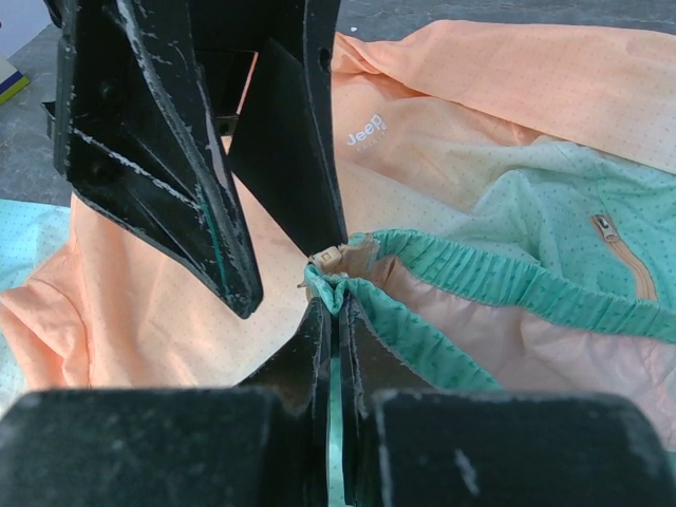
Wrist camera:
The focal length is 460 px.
I'd like the distance from the camera to the orange pocket zip located at (626, 255).
=> 294 mm
I'd like the distance from the camera to the surface at (175, 256).
=> 151 mm
I'd like the distance from the camera to the surface at (40, 148).
=> 532 mm
I'd like the distance from the camera to the surface at (129, 296).
=> 382 mm
I'd like the distance from the camera to the surface at (54, 305).
=> 390 mm
I'd like the distance from the camera to the surface at (295, 134).
=> 176 mm
i need the depth for the surface at (652, 123)
=> 309 mm
